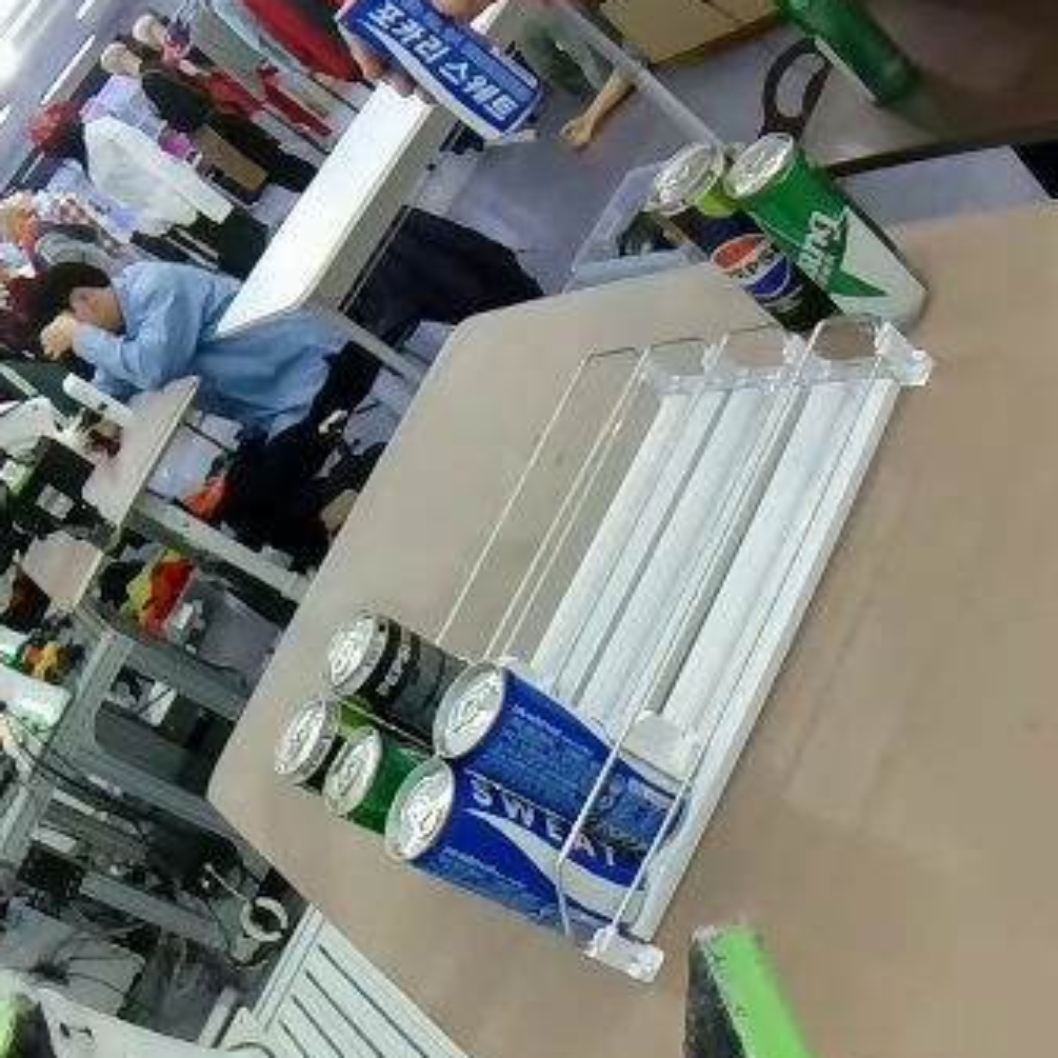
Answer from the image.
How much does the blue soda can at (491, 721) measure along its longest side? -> 5.2 inches or so.
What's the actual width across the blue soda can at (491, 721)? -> My estimate is 1.8 inches.
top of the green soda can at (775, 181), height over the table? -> Its top is 5.3 inches up.
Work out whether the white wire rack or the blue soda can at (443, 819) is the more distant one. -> The white wire rack is further away.
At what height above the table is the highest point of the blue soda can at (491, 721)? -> It reaches 5.7 inches.
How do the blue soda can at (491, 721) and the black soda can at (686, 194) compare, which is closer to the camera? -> The blue soda can is nearer the lens.
